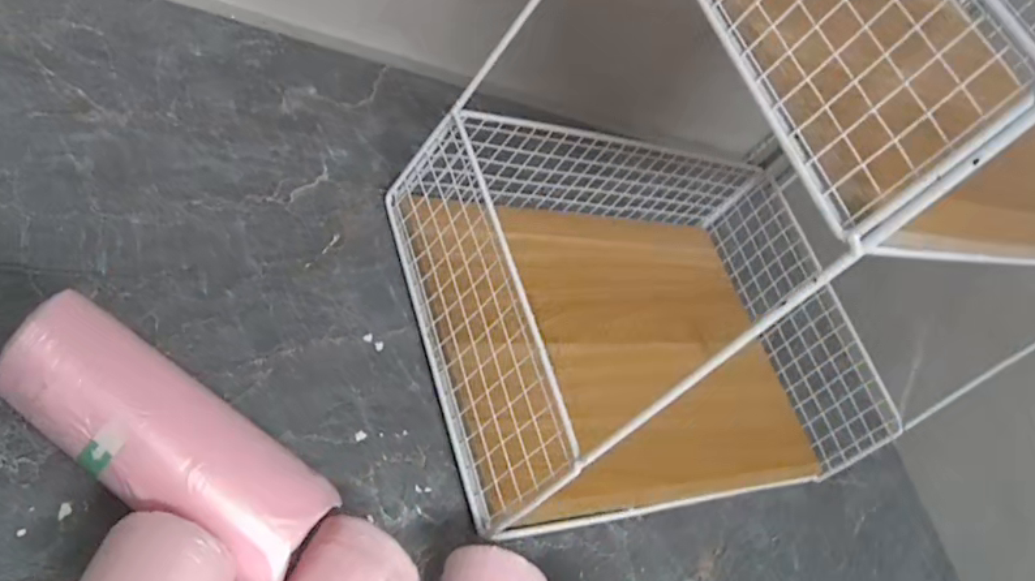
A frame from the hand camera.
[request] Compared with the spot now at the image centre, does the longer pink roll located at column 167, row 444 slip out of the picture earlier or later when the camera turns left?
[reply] later
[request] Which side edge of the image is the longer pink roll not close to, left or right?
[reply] right
